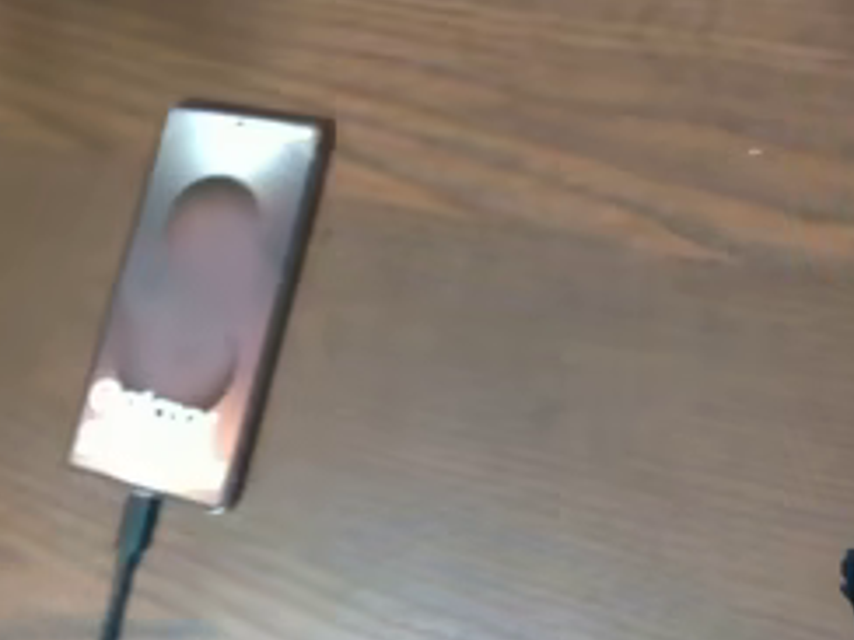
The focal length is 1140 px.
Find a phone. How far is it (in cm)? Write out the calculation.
Location: (232, 194)
Edges: (149, 491), (254, 114)
Size in the image = √((254 − 149)² + (491 − 114)²) = 391 px
True size ≈ 16.2 cm
Depth = focal length × true size ÷ size in the image = 1140 × 16.2 ÷ 391 = 47.2 cm
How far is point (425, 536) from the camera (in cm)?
42.6
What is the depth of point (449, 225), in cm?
45.4
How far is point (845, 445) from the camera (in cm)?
39.0
